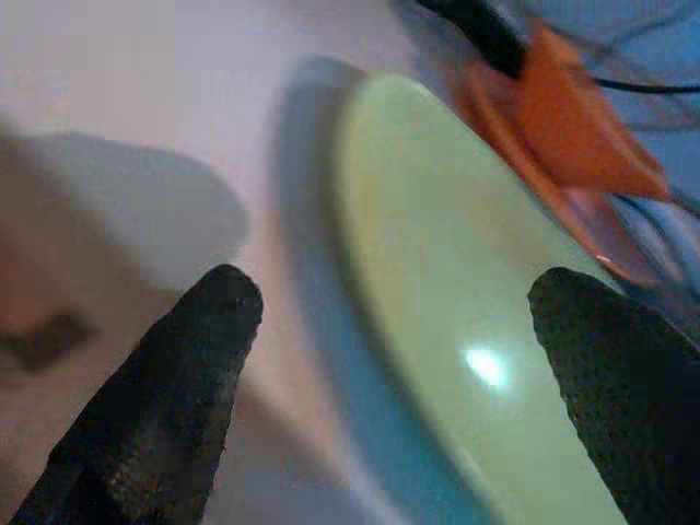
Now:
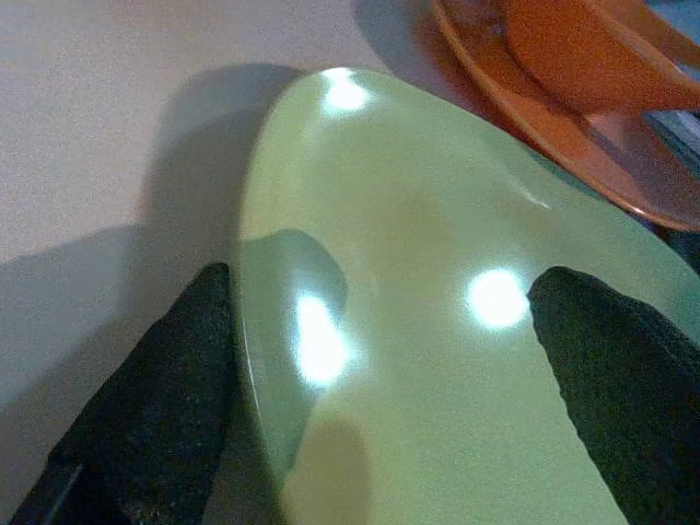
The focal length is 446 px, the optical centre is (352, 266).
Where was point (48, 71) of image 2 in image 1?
[216, 42]
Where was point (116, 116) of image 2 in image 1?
[250, 80]
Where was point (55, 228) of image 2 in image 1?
[213, 126]
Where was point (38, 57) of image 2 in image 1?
[212, 32]
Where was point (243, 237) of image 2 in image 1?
[333, 158]
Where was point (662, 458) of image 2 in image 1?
on the gripper
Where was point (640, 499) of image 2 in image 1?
on the gripper
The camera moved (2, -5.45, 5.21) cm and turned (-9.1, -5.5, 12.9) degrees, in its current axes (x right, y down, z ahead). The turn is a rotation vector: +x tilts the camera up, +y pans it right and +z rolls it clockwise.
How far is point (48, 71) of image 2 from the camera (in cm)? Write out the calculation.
Same point in image 1: (216, 42)
Lens distortion: small
With the camera's turn undone = (216, 42) rotated by (9.1, 5.5, -12.9) degrees = (194, -11)
Disparity in x = 194 − 48 = 146 px
Pixels from centre = 194 − 352 = -158 px
Depth = (focal length × move right − pixels from centre × move ahead) / disparity = (446 × 2 − (-158) × 5.21) / 146 = (892 − (-823.18)) / 146 = 1715.18 / 146 = 11.7 cm
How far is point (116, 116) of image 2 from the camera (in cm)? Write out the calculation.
Same point in image 1: (250, 80)
Lens distortion: small
With the camera's turn undone = (250, 80) rotated by (9.1, 5.5, -12.9) degrees = (239, 21)
Disparity in x = 239 − 116 = 123 px
Pixels from centre = 239 − 352 = -113 px
Depth = (focal length × move right − pixels from centre × move ahead) / disparity = (446 × 2 − (-113) × 5.21) / 123 = (892 − (-588.73)) / 123 = 1480.73 / 123 = 12.0 cm
